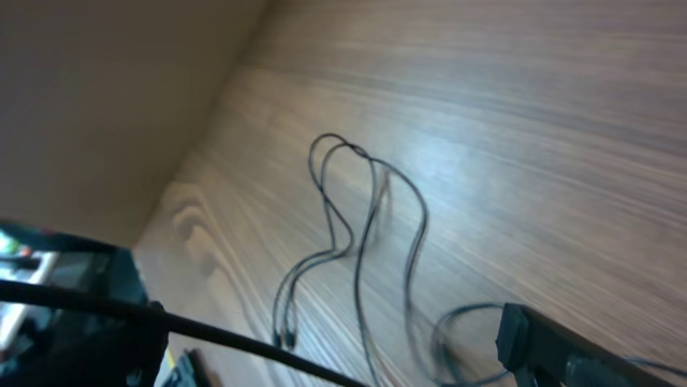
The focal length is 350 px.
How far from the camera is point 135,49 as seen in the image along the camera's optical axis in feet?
2.203

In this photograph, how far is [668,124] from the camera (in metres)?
0.268

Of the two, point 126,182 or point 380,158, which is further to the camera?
point 126,182

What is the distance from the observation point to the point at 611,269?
260 mm

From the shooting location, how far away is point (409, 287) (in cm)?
35.8

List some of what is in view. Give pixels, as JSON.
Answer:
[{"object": "cable", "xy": [215, 335]}]

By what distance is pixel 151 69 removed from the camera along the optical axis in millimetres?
700

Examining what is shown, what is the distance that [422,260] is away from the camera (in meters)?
0.358

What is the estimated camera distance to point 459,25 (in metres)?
0.425

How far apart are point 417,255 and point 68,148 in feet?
2.298

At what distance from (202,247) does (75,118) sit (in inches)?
13.90

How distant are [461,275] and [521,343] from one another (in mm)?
256

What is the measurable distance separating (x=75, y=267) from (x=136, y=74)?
2.005 meters

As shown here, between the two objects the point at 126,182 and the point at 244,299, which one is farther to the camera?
the point at 126,182

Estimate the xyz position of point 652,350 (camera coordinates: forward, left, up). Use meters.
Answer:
(0.234, -0.212, -0.107)

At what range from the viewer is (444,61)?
1.382 ft

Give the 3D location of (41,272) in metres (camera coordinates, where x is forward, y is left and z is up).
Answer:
(1.685, 1.461, -0.390)

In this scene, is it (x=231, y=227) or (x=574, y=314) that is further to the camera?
(x=231, y=227)
